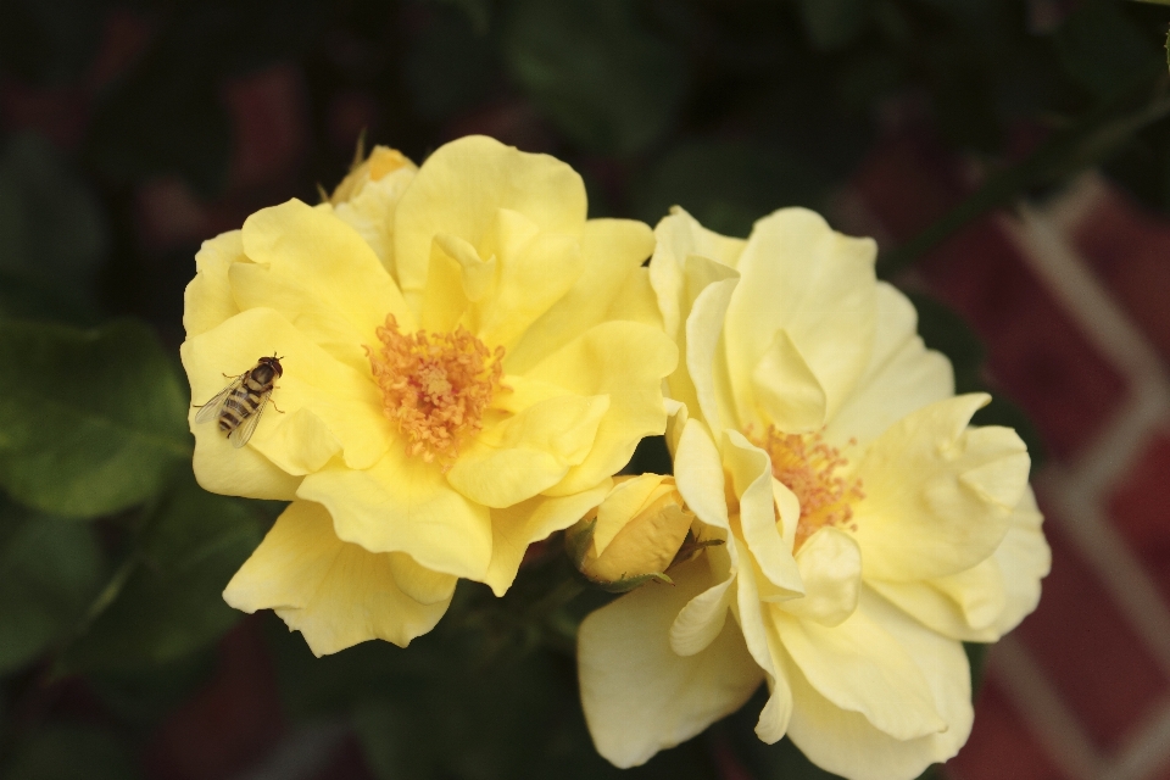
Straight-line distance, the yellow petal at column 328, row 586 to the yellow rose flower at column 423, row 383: 0.04 metres.
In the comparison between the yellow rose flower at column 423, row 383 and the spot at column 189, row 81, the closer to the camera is the yellow rose flower at column 423, row 383.
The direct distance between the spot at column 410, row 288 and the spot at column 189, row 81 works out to 0.12 metres.
